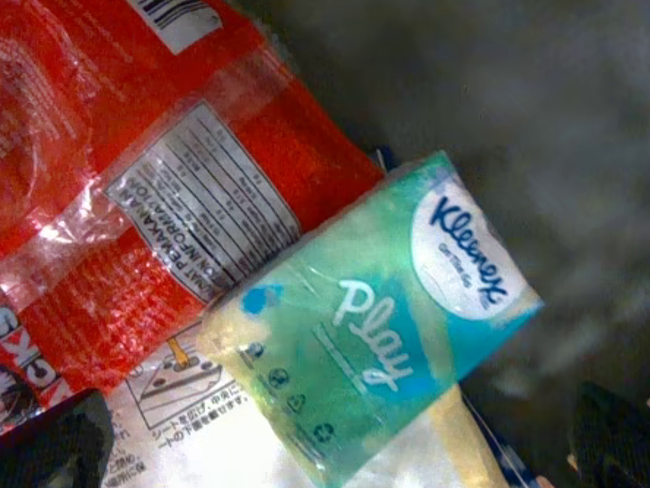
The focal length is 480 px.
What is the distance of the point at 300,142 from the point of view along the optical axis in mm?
116

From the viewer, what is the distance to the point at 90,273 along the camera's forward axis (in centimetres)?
10.7

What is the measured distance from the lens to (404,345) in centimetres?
11.0

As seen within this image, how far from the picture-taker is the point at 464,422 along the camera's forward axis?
143 mm

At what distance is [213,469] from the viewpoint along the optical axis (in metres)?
0.132

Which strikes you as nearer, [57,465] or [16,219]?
[57,465]

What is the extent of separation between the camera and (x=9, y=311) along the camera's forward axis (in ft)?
0.347

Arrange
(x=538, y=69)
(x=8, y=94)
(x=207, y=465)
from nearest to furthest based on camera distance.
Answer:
(x=8, y=94) → (x=207, y=465) → (x=538, y=69)

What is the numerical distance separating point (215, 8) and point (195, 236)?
2.12 inches

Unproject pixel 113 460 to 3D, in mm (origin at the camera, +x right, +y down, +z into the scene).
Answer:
(-56, 57, 127)

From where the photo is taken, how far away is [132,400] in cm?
13.0

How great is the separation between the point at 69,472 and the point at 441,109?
0.140m

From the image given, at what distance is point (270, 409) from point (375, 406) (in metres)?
0.025

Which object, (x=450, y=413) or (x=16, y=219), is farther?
(x=450, y=413)

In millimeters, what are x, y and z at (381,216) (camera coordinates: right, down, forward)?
(13, -6, 108)

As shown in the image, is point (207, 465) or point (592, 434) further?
point (207, 465)

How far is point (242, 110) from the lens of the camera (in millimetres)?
111

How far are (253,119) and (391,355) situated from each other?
0.209ft

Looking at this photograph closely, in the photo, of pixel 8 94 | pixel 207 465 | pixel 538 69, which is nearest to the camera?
pixel 8 94

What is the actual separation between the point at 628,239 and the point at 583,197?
0.027m

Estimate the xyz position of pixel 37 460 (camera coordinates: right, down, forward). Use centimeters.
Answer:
(-4.5, 3.4, 7.5)

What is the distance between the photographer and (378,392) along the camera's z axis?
11.1cm

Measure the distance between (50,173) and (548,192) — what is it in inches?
6.08
